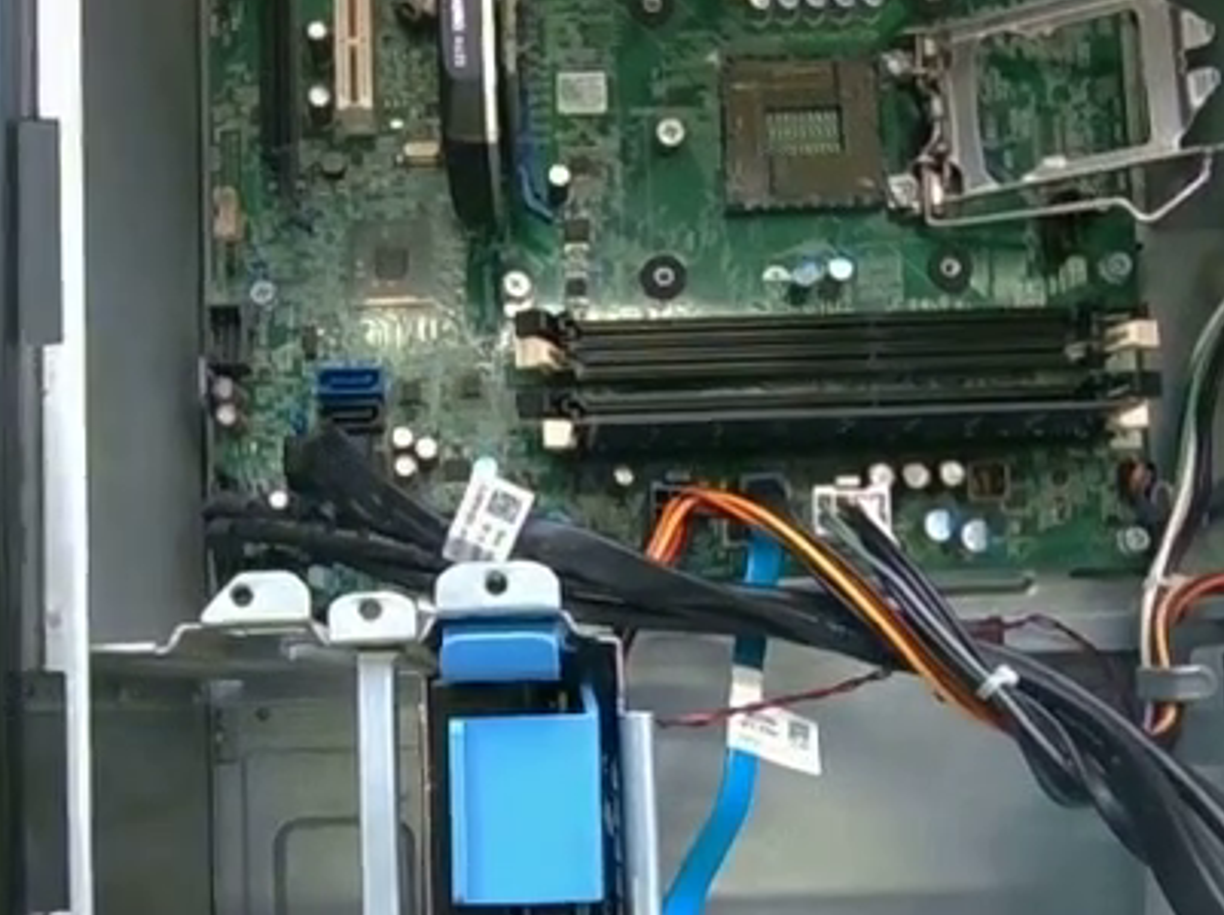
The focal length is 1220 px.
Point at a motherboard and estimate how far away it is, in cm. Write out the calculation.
Location: (566, 157)
Edge pixels: (212, 237), (1137, 237)
Apparent size = 1137 - 212 = 925 px
Real size ≈ 24.1 cm
Distance from the camera = focal length * real size / apparent size = 1220 * 24.1 / 925 = 31.8 cm
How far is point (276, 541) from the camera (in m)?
0.270
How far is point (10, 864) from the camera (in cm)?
15.5
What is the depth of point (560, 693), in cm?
17.6
